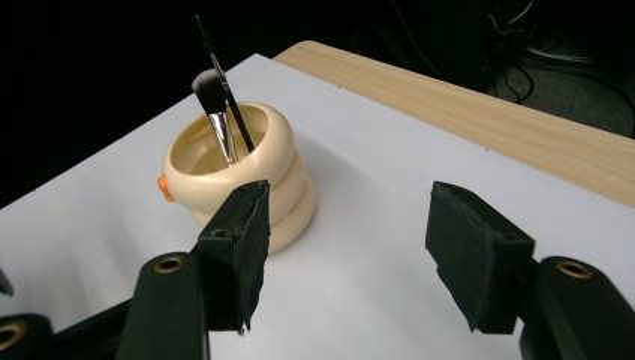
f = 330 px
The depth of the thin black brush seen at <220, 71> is 25.3 centimetres.
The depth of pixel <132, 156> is 43.2 centimetres.
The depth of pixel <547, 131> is 32.7 centimetres.
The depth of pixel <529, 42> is 142.5 centimetres.
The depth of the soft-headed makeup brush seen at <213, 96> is 25.3 centimetres.
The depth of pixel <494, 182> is 27.5 centimetres.
